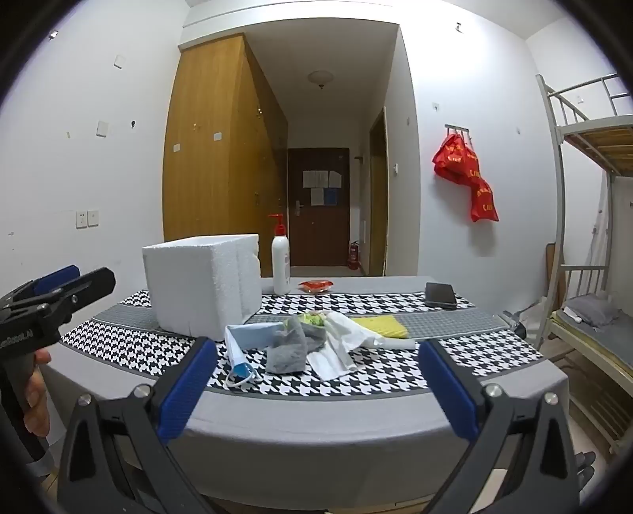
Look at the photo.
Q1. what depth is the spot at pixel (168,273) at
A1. Seen from the camera, the spot at pixel (168,273) lies at a depth of 35 cm.

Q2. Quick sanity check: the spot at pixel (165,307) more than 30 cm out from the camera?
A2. yes

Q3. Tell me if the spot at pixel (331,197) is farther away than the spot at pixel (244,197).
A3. yes

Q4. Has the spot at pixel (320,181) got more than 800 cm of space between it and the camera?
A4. no

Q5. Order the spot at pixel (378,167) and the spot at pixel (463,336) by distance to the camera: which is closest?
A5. Between the spot at pixel (378,167) and the spot at pixel (463,336), the one closer to the camera is the spot at pixel (463,336).

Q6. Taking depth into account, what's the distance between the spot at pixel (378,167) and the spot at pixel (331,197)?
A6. A straight line from the spot at pixel (378,167) to the spot at pixel (331,197) would be 132 cm long.

